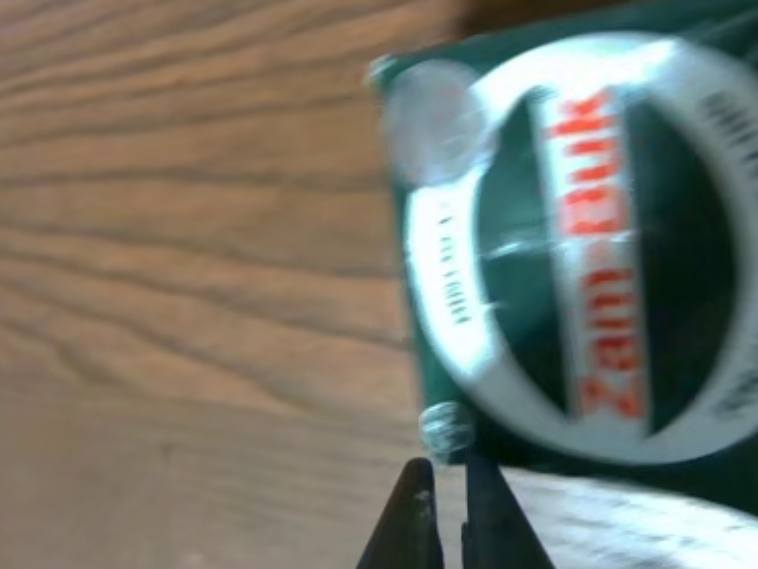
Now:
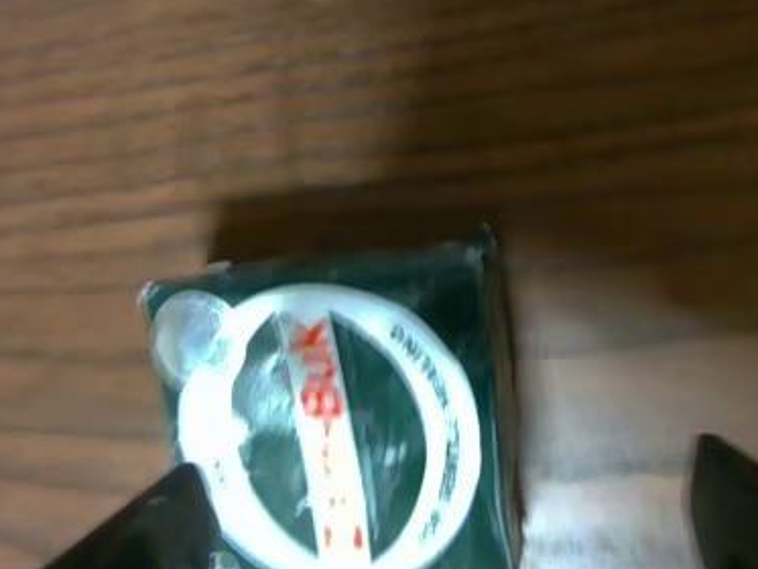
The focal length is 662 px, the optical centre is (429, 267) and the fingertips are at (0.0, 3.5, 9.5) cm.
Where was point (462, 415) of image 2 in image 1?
out of view
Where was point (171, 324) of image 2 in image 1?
[404, 105]
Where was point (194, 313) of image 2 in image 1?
[432, 87]
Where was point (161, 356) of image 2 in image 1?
[391, 151]
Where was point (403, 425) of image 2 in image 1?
[718, 243]
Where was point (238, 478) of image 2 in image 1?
[478, 311]
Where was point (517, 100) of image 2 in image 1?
out of view
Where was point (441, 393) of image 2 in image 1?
out of view
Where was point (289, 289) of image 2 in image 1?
[561, 45]
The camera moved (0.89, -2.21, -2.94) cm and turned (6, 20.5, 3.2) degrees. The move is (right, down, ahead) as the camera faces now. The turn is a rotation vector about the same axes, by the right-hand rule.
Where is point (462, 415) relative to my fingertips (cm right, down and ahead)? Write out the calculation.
Same point in image 1: out of view, so can't triangulate
Depth by eye ≈ 10.9 cm
Right of the camera = (x - centre x) * depth / focal length = (462 - 429) * 10.9 / 662 = 0.5 cm
Down from the camera = (y - centre y) * depth / focal length = (415 - 267) * 10.9 / 662 = 2.4 cm
From the fingertips = (right, down, depth) - fingertips = (0.5, 2.4, 10.9) - (0.0, 3.5, 9.5) = (0.5, -1.1, 1.4) cm
Is that point where the fingertips would close? no
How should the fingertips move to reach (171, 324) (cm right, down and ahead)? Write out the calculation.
Same point in image 1: (404, 105)
Lens distortion: small
Without the rotation = (404, 105) rotated by (-6, -20.5, -3.2) degrees = (148, 176)
Parallax in y = 176 - 324 = -148 px
Pixels from centre = 176 - 267 = -91 px
Depth = (focal length * move down - pixels from centre * move ahead) / parallax = (662 * (-2.21) - (-91) * (-2.94)) / (-148) = (-1463.02 - 267.54) / (-148) = -1730.56 / (-148) = 11.7 cm
Right of the camera = (x - centre x) * depth / focal length = (171 - 429) * 11.7 / 662 = -4.6 cm
Down from the camera = (y - centre y) * depth / focal length = (324 - 267) * 11.7 / 662 = 1.0 cm
From the fingertips = (right, down, depth) - fingertips = (-4.6, 1.0, 11.7) - (0.0, 3.5, 9.5) = (-4.6, -2.5, 2.2) cm
Is that point where the fingertips would close? no
